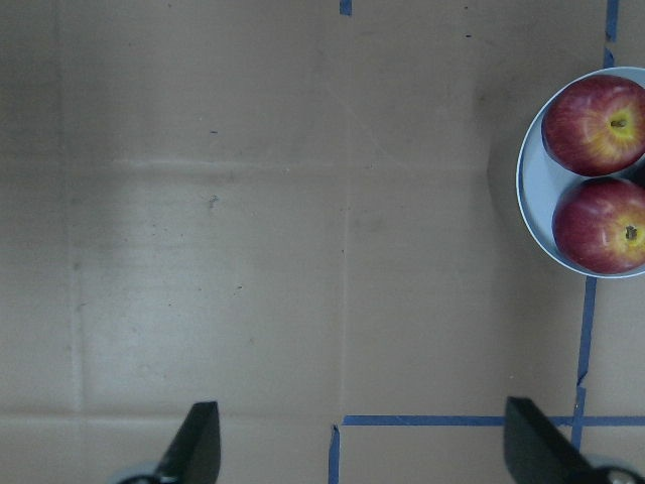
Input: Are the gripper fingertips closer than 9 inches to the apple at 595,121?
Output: No
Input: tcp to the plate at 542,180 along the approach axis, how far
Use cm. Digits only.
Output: 26.9
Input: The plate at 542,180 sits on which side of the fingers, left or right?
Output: right
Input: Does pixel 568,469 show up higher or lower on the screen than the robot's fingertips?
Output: Lower
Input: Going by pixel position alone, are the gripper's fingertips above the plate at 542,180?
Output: No
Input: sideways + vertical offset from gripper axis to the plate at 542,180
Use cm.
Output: right 18.0; up 8.6
